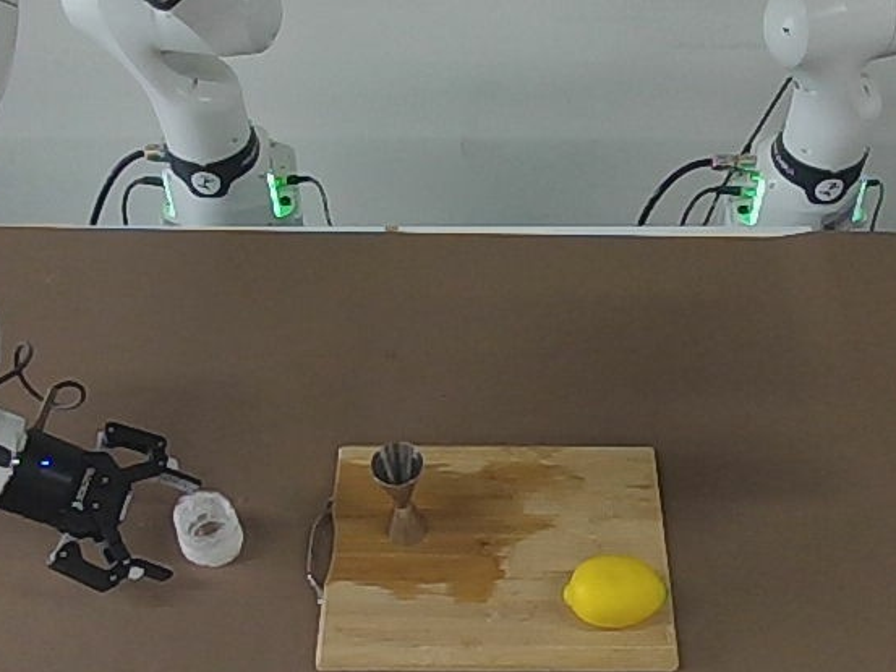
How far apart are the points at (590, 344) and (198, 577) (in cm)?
49.6
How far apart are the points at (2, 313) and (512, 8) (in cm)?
99.0
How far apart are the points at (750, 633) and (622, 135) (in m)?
1.233
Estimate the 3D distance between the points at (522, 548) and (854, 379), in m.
0.434
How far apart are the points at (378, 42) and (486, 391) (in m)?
0.916
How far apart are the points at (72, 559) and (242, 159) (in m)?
0.638
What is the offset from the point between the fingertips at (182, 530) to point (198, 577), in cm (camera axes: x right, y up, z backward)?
1.0, -4.7, -1.7
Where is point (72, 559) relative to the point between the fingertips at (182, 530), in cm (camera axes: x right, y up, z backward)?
-6.8, -1.5, 8.6
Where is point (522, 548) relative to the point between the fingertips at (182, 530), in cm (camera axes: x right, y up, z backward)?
32.4, -1.9, -1.7
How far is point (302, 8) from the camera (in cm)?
168.4
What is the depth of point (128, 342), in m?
1.138
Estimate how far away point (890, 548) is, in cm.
98.7
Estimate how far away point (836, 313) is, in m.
1.169
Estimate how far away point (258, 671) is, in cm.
90.5
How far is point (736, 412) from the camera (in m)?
1.085
